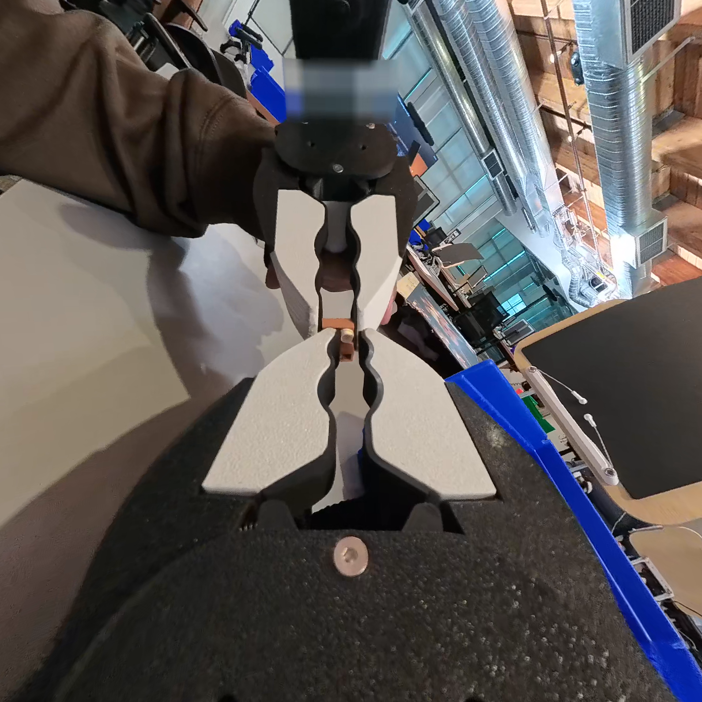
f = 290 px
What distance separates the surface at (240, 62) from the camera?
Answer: 149.8 centimeters
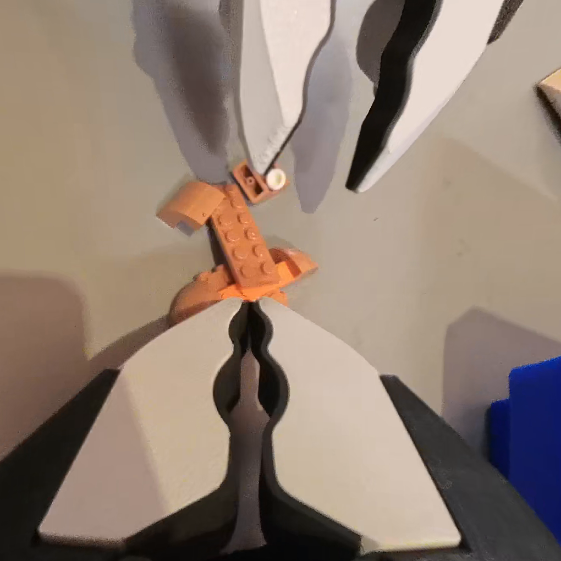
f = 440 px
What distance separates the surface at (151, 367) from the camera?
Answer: 9.3 centimeters
